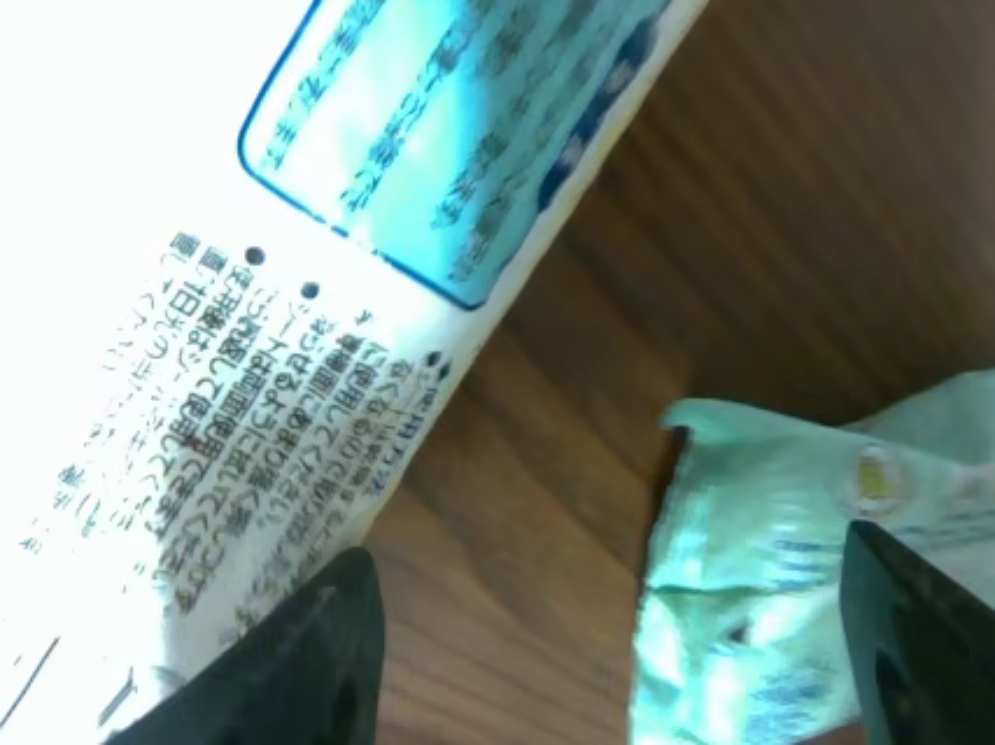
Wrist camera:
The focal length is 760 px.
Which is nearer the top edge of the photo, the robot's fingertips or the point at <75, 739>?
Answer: The robot's fingertips are nearer the top of the photo than the point at <75, 739>.
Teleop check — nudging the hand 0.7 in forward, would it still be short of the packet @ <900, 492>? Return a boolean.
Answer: true
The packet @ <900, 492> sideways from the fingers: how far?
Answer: Roughly 2.3 in to the right for the packet @ <900, 492>.
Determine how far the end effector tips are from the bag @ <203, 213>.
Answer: My estimate: 2.5 in.
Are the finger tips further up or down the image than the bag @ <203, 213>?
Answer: In the image, the finger tips appear further down.
